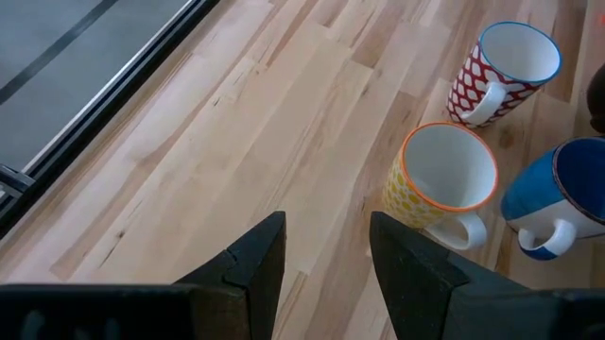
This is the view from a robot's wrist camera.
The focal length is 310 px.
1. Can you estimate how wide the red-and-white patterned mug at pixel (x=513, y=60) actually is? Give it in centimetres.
7.8 centimetres
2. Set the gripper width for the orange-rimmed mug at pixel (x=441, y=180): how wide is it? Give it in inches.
3.2 inches
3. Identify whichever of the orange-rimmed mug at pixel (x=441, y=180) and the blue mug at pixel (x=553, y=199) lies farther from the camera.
The orange-rimmed mug
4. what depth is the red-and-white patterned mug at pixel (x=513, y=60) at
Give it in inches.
13.2 inches
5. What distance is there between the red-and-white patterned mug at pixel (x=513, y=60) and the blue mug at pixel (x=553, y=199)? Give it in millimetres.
164 millimetres
